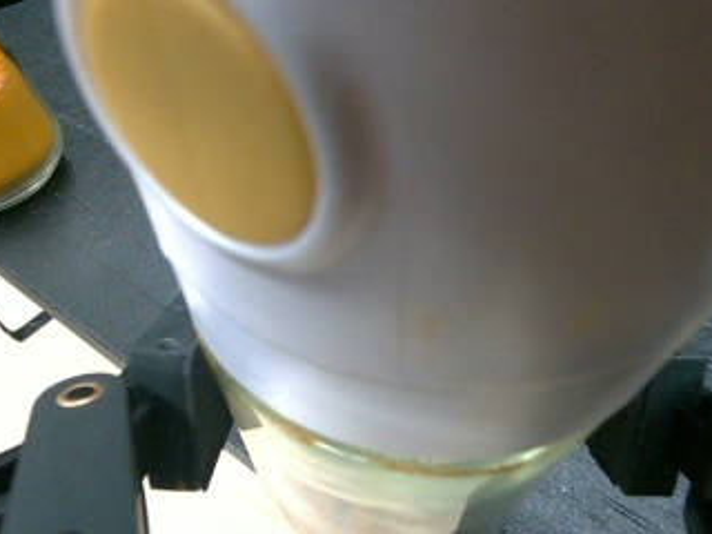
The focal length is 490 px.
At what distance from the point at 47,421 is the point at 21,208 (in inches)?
7.07

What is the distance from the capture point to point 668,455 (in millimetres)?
74

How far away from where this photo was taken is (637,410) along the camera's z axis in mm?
73

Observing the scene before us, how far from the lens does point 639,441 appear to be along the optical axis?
74 millimetres

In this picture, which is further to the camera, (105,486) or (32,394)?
(32,394)

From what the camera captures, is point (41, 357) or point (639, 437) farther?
point (41, 357)

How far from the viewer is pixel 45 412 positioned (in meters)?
0.061

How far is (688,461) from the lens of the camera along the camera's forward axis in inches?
2.76

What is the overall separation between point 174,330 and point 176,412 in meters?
0.013

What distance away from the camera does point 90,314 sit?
0.171m

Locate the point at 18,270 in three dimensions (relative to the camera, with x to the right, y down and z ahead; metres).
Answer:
(-0.128, 0.001, 0.181)

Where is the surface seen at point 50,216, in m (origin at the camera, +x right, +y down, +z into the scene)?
(-0.128, -0.021, 0.199)

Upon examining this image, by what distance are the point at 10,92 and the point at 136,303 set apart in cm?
9.0

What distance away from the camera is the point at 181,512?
0.323 m

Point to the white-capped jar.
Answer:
(503, 223)

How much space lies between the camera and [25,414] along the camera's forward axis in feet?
1.165
